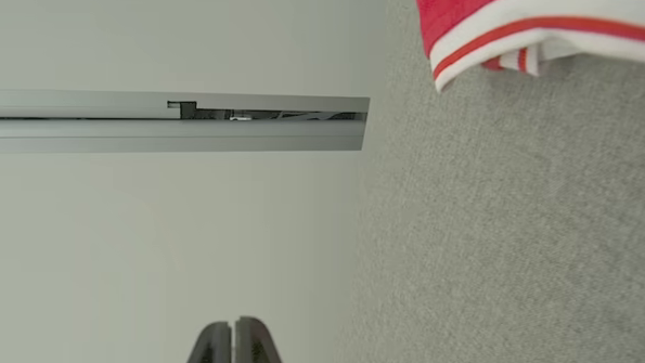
- the spot at (x=31, y=324) depth (from camera) (mm): 449
- the spot at (x=546, y=332)-the spot at (x=3, y=154) closer to camera: spot at (x=546, y=332)
- camera depth of the spot at (x=27, y=251) (mm): 427
- the spot at (x=12, y=347) distance to camera (mm): 451
- the spot at (x=158, y=305) or the spot at (x=450, y=361) in front: spot at (x=450, y=361)
- 3D distance between the spot at (x=546, y=332) and the spot at (x=27, y=251) (mm): 402
- real distance the spot at (x=12, y=347) to the spot at (x=31, y=324) (mm): 34
